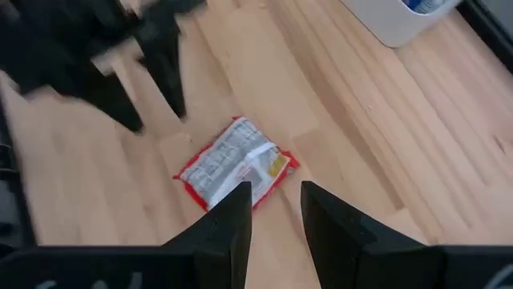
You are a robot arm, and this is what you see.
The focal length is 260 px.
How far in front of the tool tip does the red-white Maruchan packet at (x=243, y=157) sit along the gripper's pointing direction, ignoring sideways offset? 24.7 cm
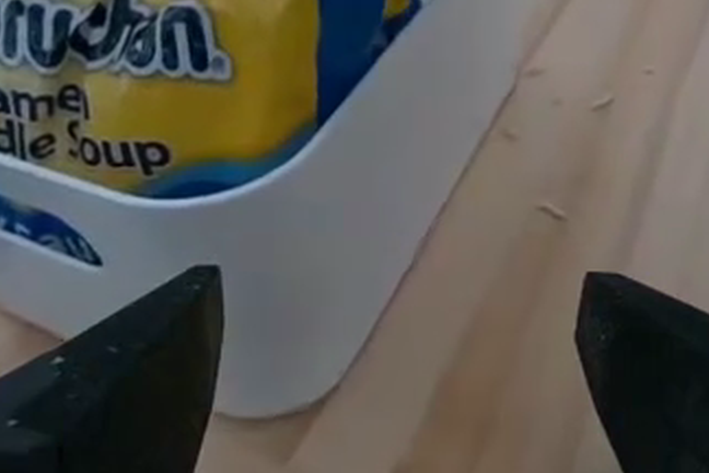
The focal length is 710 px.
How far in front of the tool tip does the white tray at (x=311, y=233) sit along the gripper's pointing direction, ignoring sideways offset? 3.1 cm
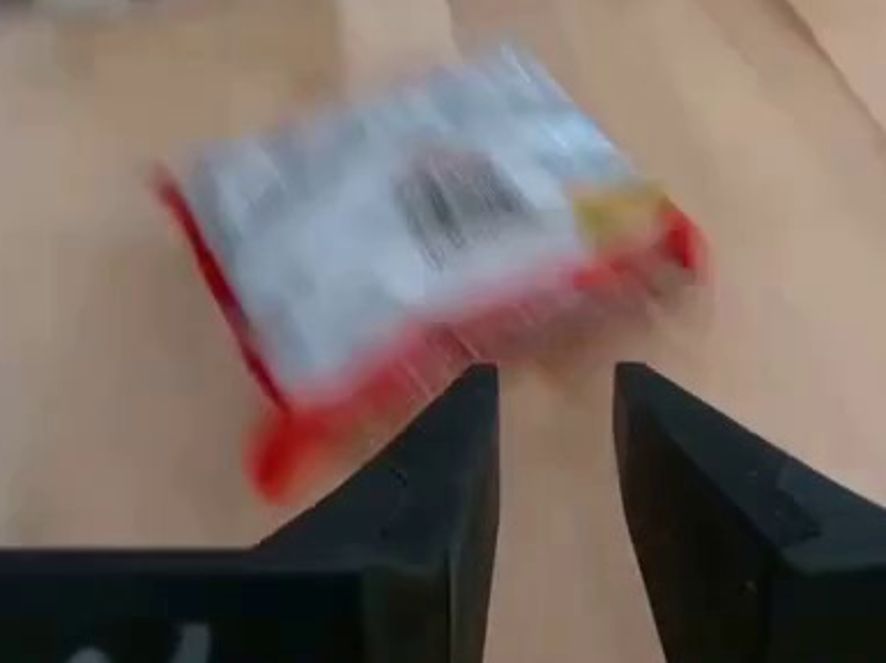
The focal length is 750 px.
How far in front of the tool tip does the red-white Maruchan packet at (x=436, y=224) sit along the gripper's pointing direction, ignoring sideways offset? 8.3 cm
